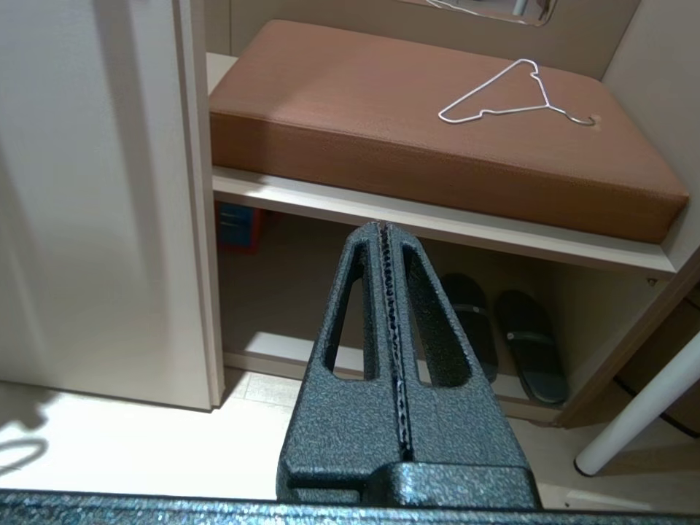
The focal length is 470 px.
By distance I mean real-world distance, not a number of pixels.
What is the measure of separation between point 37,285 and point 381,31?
30.94 inches

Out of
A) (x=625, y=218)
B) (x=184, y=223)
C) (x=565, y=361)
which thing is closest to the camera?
(x=184, y=223)

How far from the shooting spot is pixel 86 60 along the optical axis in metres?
0.444

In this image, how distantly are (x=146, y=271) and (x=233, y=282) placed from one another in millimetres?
383

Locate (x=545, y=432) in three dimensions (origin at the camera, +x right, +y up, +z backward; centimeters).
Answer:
(38.6, -33.6, -93.6)

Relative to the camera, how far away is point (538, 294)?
3.543 ft

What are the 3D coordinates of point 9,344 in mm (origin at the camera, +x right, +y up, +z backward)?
(-567, -136, -755)

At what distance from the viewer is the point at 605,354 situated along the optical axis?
2.607 ft

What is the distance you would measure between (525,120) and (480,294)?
1.406ft

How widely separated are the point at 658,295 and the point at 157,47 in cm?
71.9

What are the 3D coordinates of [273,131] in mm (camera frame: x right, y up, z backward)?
(-105, 179, -640)

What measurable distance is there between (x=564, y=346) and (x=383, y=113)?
58.7cm

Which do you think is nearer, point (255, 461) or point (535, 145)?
point (535, 145)

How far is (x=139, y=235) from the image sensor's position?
586mm

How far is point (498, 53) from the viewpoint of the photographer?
975mm

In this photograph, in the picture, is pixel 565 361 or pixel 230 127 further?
pixel 565 361

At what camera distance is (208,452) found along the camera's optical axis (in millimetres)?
803

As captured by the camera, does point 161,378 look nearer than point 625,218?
No

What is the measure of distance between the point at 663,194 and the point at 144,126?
0.662m

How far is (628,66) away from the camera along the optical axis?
88.6cm

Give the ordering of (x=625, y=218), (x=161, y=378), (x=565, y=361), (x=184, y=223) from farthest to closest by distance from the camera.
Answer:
1. (x=565, y=361)
2. (x=161, y=378)
3. (x=625, y=218)
4. (x=184, y=223)

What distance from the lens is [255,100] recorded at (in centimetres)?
65.5

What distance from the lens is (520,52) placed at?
970 millimetres
